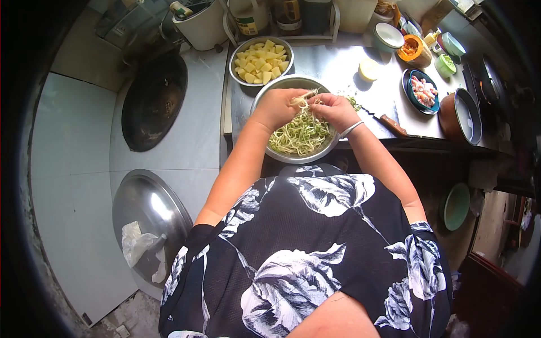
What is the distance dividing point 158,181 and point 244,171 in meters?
0.472

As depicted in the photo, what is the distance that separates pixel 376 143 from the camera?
30.8 centimetres

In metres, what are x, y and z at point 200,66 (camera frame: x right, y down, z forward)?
(-0.314, -0.411, 0.511)

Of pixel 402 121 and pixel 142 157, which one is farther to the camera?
pixel 142 157

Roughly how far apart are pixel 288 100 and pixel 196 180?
0.423m

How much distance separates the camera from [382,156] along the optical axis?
30.0cm

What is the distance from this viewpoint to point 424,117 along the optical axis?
489mm

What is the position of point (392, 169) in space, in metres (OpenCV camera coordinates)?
(0.212, -0.010, 0.291)

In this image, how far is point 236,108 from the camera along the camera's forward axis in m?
0.553

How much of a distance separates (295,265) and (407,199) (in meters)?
0.257

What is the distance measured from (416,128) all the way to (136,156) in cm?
115.0

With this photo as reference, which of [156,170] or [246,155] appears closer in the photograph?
[246,155]

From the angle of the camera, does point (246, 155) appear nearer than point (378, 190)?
No

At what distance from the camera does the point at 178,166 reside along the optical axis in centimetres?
54.2

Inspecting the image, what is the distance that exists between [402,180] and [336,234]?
0.204m

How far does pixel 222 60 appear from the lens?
51.0 centimetres

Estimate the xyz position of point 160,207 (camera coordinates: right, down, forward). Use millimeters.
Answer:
(-477, 126, 543)

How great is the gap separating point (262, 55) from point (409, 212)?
1.936 ft

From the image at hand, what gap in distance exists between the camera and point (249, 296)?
5.32 inches

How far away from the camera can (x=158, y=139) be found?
53.7 centimetres

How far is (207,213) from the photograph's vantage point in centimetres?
25.4

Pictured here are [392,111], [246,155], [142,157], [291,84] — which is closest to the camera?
[246,155]

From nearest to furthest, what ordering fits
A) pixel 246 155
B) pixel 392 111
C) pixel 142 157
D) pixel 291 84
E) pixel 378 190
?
pixel 378 190 → pixel 246 155 → pixel 291 84 → pixel 392 111 → pixel 142 157
